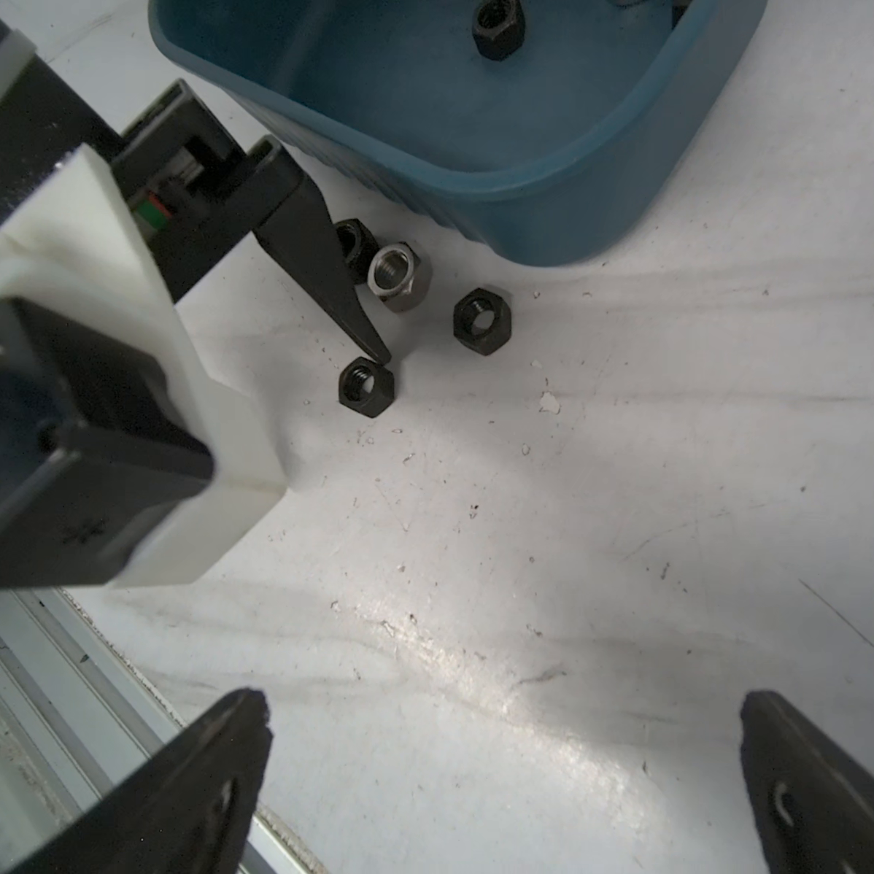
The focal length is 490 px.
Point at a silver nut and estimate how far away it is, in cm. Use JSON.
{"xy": [399, 276], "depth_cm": 21.4}
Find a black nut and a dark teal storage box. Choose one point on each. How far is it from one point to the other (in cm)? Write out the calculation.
Black nut: at (497, 30), depth ≈ 21.5 cm
Dark teal storage box: at (564, 219), depth ≈ 15.6 cm
Offset across the image ≈ 10.4 cm
Depth offset = 21.5 − 15.6 = 5.9 cm
Distance = √(offset across the image² + depth offset²) = √(10.4² + 5.9²) = 12.0 cm
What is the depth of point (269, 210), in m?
0.131
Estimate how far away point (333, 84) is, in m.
0.259
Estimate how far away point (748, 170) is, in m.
0.177
